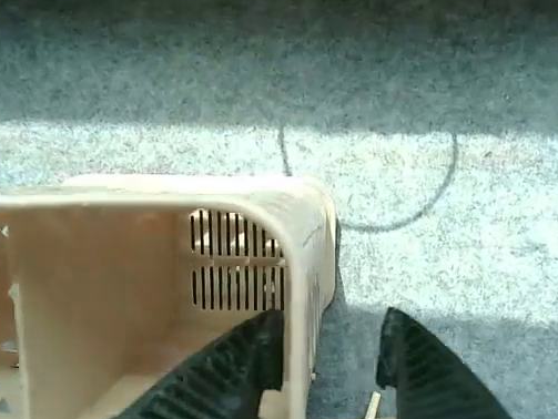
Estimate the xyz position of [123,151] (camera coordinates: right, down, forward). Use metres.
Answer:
(-0.088, -0.033, 0.293)

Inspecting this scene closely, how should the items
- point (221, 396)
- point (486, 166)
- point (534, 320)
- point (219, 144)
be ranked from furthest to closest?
point (219, 144)
point (486, 166)
point (534, 320)
point (221, 396)

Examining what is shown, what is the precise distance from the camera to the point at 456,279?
24.9 centimetres

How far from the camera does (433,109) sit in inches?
10.69

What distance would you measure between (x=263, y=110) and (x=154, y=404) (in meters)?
0.215

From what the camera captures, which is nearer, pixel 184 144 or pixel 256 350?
pixel 256 350

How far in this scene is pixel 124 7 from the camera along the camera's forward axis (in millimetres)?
314

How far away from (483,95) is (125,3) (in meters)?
0.216

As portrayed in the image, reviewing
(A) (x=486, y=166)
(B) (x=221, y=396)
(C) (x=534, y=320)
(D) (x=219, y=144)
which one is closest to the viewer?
(B) (x=221, y=396)

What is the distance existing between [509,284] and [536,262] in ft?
0.059

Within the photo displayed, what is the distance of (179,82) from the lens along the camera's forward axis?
0.298 meters

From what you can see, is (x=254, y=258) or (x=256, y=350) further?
(x=254, y=258)

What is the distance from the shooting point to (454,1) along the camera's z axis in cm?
28.4

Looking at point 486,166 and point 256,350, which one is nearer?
point 256,350

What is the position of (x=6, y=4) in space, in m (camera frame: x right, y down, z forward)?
(-0.168, -0.126, 0.327)

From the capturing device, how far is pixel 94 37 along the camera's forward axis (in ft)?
1.025

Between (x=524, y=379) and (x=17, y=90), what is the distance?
32.3 cm

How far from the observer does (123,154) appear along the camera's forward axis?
0.960 feet

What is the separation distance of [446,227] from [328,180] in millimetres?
67

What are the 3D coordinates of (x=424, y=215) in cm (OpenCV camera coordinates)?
(7.7, 0.3, 25.9)

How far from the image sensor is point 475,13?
11.02 inches

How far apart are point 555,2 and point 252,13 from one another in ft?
0.562

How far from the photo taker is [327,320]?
10.04 inches
